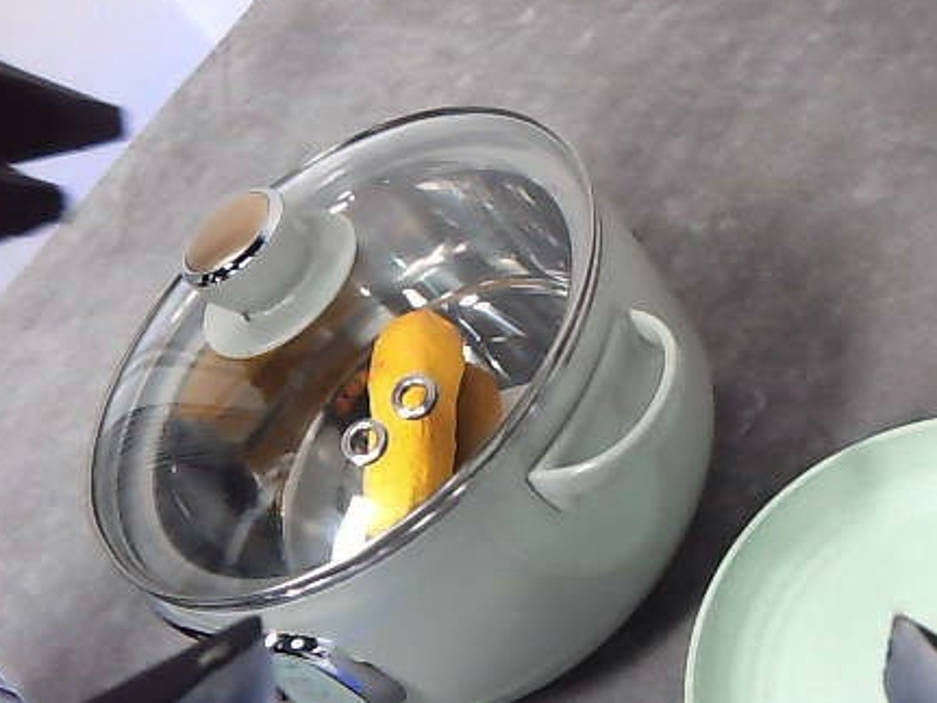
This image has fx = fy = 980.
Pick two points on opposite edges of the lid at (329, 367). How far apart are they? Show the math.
Actual size ≈ 22.9 cm
Opposite edges: (173, 602), (499, 113)
Size in the image = sqrt((499 - 173)^2 + (602 - 113)^2) = 588 px
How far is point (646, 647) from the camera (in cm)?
41.0
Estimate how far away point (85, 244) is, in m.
0.887
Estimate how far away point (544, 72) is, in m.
0.688
